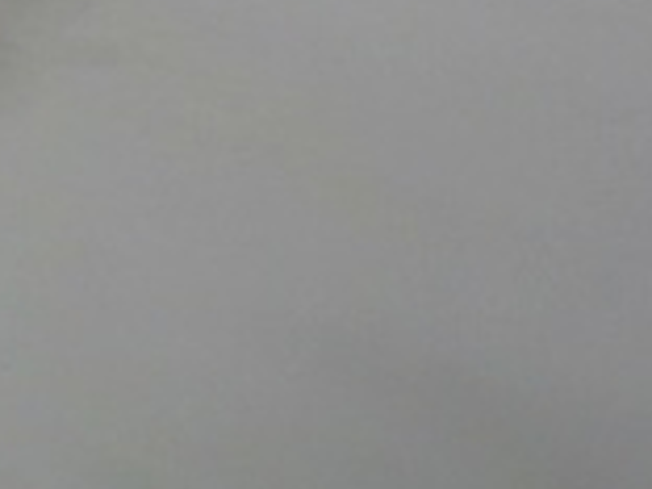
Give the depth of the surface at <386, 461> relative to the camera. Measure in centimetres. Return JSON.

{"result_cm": 22.7}

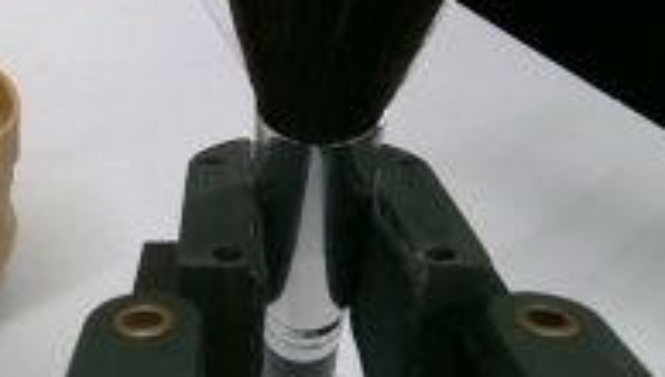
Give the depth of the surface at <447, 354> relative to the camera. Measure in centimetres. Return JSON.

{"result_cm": 8.2}

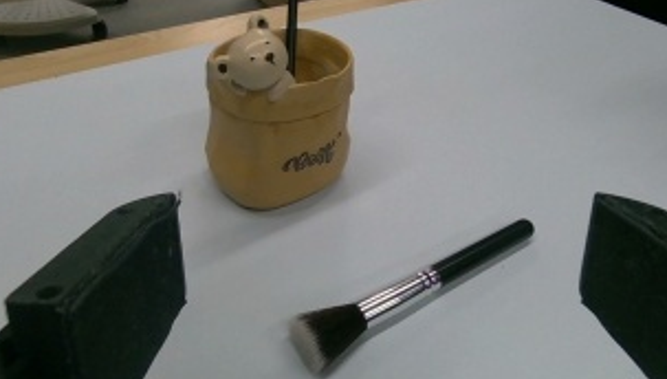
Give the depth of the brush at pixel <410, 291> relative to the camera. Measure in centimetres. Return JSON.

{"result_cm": 22.8}

